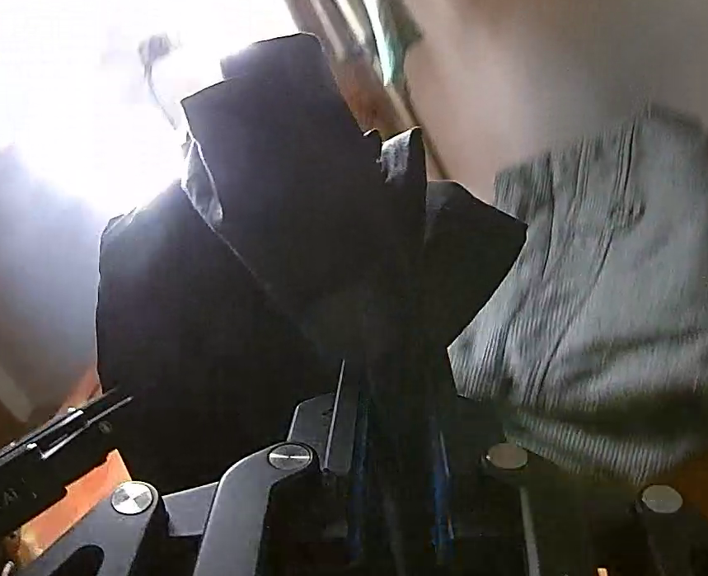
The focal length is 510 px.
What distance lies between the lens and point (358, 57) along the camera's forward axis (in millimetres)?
416

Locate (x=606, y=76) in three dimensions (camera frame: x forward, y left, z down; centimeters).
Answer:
(41.6, -24.3, -20.0)

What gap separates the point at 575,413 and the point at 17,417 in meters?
2.28

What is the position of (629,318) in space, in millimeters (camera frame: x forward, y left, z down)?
(246, -148, 19)

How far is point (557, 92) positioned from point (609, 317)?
289mm

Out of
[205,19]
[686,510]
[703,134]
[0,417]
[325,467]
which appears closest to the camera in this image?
[686,510]

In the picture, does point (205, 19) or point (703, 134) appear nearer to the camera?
point (703, 134)

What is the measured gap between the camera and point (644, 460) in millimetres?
229

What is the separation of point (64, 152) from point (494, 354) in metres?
0.74

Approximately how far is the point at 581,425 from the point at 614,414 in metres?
0.02

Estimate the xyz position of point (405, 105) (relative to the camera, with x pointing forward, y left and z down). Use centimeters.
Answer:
(43.9, -4.6, -16.6)

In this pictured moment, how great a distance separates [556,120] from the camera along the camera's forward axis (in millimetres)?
467

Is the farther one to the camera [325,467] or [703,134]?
[703,134]

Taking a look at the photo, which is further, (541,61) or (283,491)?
(541,61)

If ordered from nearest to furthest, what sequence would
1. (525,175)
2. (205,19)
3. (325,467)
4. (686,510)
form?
(686,510) < (325,467) < (525,175) < (205,19)

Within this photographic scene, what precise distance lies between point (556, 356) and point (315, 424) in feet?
0.69

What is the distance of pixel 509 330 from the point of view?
29.9 centimetres

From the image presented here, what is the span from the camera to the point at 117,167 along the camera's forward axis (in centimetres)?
70.3

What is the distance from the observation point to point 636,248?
0.911ft

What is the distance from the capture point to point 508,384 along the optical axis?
28.3cm

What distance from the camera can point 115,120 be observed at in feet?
2.08

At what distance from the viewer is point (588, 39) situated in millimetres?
399

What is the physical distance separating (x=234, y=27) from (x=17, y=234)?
83.2cm
